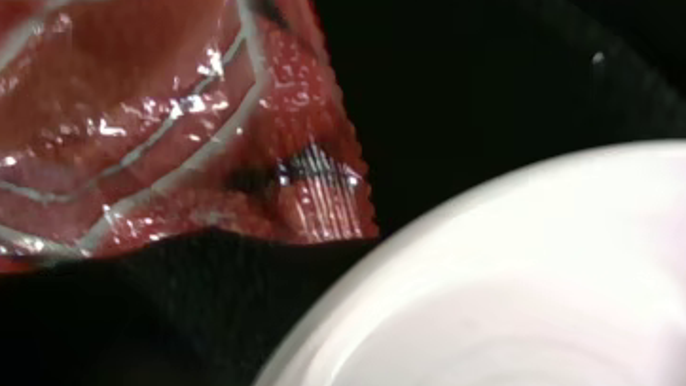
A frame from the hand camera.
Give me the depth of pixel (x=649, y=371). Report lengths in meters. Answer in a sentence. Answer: Pixel (x=649, y=371) appears at a camera distance of 0.122 m.
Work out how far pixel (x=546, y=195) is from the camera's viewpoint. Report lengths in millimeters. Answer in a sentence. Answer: In camera coordinates, pixel (x=546, y=195) has a depth of 110 mm.
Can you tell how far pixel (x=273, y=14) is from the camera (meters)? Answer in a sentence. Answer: Pixel (x=273, y=14) appears at a camera distance of 0.093 m.
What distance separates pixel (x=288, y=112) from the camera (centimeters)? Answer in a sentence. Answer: In this image, the depth of pixel (x=288, y=112) is roughly 9.4 cm.
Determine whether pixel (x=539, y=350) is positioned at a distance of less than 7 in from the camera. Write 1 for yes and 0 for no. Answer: 1
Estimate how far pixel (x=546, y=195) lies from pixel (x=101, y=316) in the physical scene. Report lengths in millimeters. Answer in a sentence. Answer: The straight-line distance between pixel (x=101, y=316) and pixel (x=546, y=195) is 85 mm.
